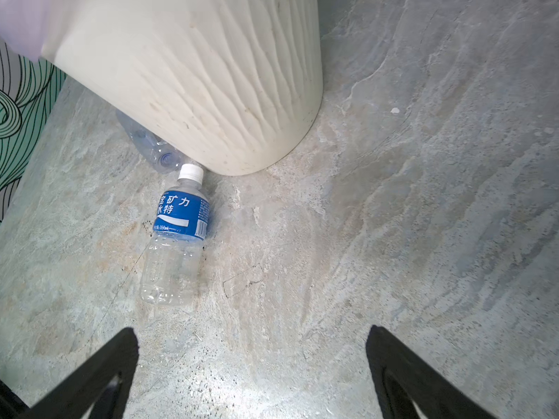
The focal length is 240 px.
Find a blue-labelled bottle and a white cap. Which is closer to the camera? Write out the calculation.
Blue-labelled bottle: pixel (179, 226), depth ≈ 27.0 cm
White cap: pixel (191, 172), depth ≈ 30.8 cm
Depths: 27.0 < 30.8
Closer: blue-labelled bottle
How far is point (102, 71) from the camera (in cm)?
14.3
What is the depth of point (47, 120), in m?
0.62
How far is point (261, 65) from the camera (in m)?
0.18
